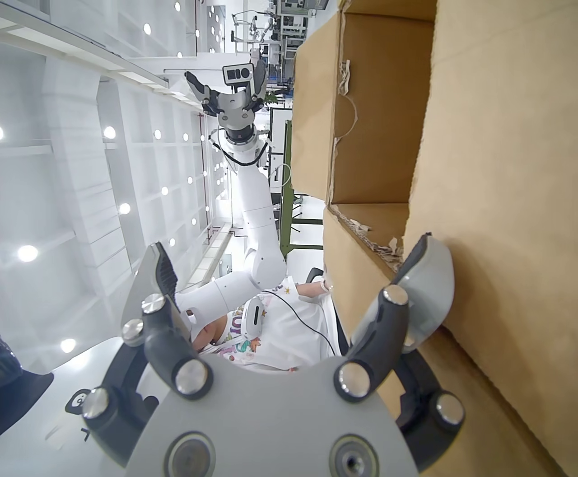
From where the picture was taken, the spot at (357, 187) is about 29 centimeters away.
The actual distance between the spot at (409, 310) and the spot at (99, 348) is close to 47 centimeters.
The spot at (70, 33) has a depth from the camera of 279 centimeters.
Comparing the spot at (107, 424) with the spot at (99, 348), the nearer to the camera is the spot at (107, 424).
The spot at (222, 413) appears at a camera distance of 5 centimeters.
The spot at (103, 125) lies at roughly 423 centimeters from the camera.
